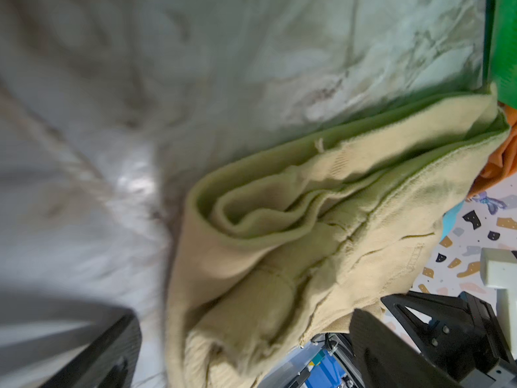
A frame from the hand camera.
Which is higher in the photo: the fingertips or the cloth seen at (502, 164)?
The cloth seen at (502, 164).

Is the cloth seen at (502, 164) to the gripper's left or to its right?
Right.

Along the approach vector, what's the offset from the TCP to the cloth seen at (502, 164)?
9.3 inches.

